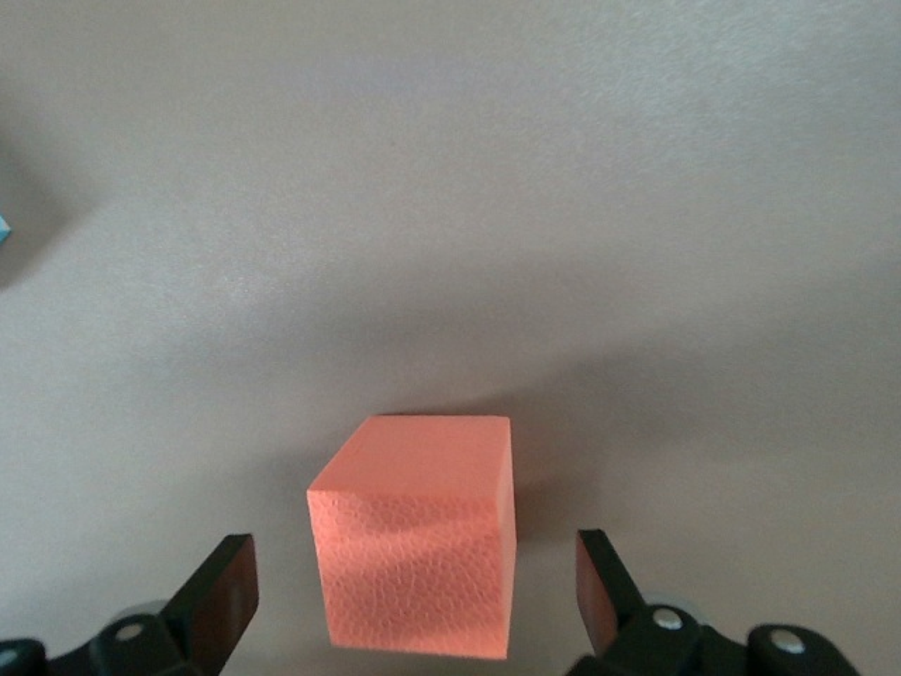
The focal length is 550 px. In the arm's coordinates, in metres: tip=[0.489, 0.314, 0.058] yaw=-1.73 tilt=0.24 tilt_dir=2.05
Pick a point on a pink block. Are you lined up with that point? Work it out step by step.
Pink block: pixel (411, 506)
Where the gripper would land: (420, 533)
Offset right in the image ≈ -0.003 m
Offset up in the image ≈ 0.010 m
Image right, in the arm's axes = (cos(yaw), sin(yaw)) = (cos(-1.73), sin(-1.73)) = (-0.159, -0.987)
Image up, in the arm's axes = (-sin(yaw), cos(yaw)) = (0.987, -0.159)
Move = offset right × image right + offset up × image up = -0.003 × (-0.159, -0.987) + 0.010 × (0.987, -0.159) = (0.010, 0.001) m
Target = tip + move = (0.489, 0.314) + (0.010, 0.001) = (0.499, 0.315) m
Distance to move = √(0.010² + 0.001²) = 0.010 m
Lined up (within 0.02 m)? 0.010 < 0.02, so yes
